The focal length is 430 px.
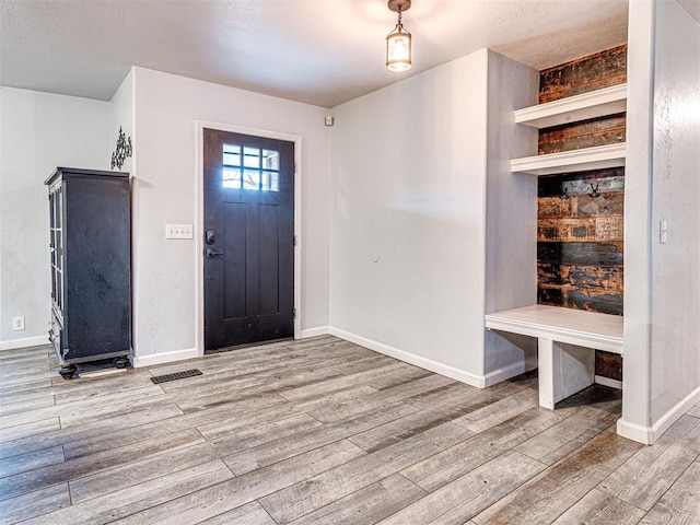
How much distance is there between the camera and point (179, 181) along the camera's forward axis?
3.70 metres

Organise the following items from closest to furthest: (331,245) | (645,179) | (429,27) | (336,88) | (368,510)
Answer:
1. (368,510)
2. (645,179)
3. (429,27)
4. (336,88)
5. (331,245)

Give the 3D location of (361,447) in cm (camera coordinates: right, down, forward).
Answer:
(6, 96, 224)

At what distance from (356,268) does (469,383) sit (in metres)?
1.62

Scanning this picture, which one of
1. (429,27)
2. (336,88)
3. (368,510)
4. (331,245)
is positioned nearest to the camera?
(368,510)

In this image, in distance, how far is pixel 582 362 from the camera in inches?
120

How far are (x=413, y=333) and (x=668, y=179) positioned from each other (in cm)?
205

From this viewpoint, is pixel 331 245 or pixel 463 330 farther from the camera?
pixel 331 245

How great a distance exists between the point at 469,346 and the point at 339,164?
230cm

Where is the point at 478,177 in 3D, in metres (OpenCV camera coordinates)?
(0.92, -0.61, 3.09)

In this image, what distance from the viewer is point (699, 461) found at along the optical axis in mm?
2115

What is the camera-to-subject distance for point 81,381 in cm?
322

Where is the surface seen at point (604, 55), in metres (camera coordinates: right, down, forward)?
(1.81, -1.47, 3.07)

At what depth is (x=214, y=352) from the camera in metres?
3.94

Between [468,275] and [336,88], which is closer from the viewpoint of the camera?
[468,275]

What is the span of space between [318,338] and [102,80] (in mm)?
3084

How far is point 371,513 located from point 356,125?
3.44m

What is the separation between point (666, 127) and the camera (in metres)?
2.37

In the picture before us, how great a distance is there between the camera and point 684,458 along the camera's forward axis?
213 cm

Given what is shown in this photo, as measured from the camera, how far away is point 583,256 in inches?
127

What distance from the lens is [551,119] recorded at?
3.16m

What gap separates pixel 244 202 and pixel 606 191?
2984 millimetres

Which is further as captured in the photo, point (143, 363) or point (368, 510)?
point (143, 363)
